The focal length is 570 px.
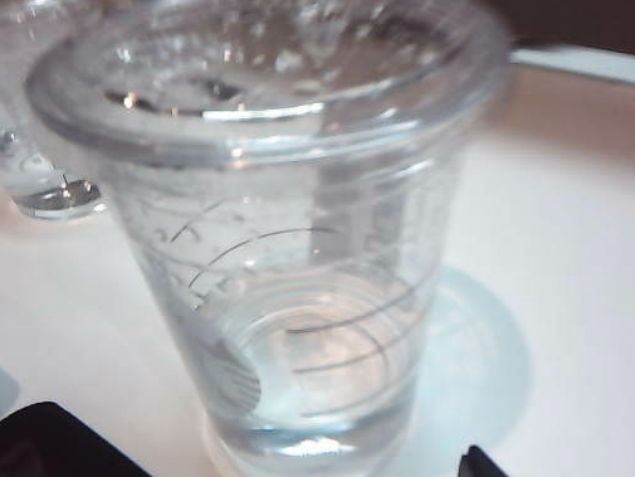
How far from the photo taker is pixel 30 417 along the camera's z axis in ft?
0.621

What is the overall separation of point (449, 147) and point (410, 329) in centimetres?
14.4

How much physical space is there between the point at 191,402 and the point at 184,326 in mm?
38

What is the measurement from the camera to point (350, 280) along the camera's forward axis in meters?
0.242

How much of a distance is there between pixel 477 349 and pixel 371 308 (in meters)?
0.043

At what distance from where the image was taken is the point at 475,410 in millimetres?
187

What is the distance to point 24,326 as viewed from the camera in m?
0.233

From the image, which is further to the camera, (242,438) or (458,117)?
(458,117)

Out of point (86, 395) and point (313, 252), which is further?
point (313, 252)

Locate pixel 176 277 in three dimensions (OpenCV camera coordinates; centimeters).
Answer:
(-6.2, 1.7, 25.1)

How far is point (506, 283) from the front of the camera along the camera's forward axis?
23.5 cm

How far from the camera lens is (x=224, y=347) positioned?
21.6 cm

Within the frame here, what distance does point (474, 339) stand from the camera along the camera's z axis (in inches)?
8.36

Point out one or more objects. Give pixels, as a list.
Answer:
- coffee cup (287,232)

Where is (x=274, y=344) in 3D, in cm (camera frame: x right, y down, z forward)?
(-1.6, 4.0, 21.6)

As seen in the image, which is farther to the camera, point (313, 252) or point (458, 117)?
point (458, 117)

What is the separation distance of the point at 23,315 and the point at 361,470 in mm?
156

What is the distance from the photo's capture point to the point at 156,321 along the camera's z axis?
0.754ft
